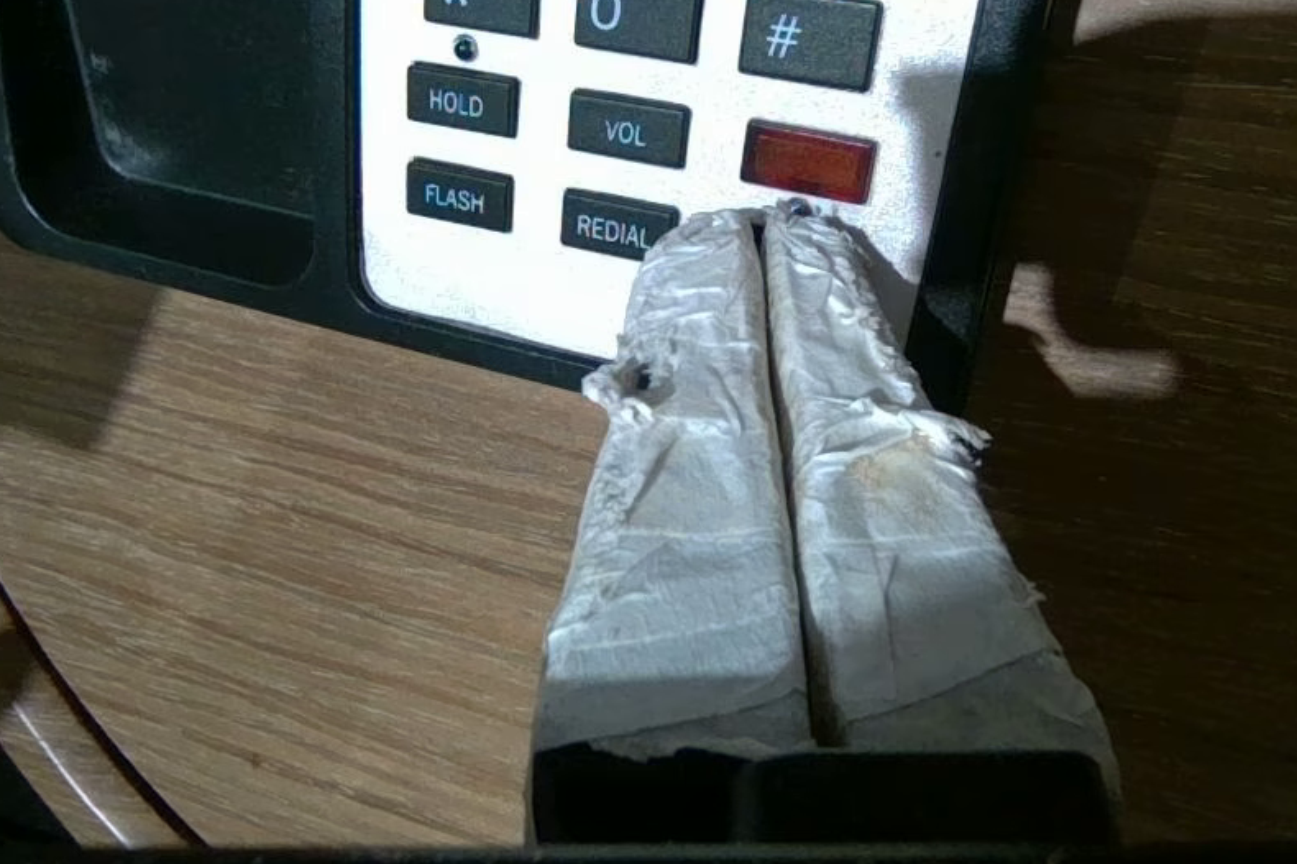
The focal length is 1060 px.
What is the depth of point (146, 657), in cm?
21.5
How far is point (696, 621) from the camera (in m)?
0.07
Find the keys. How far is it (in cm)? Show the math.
Pixel: (627, 10)
Endpoints: (576, 4), (699, 20)
Span in pixels = √((699 − 576)² + (20 − 4)²) = 124 px
True span ≈ 1.4 cm
Distance = focal length × true span ÷ span in pixels = 1060 × 1.4 ÷ 124 = 12.0 cm
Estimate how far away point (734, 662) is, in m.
0.07
